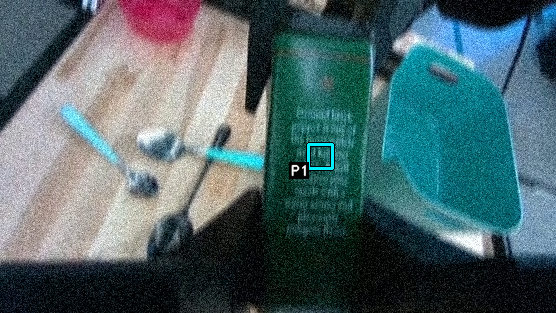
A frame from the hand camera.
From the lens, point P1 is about 0.075m away.
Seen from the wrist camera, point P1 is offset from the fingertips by 0.001m right.
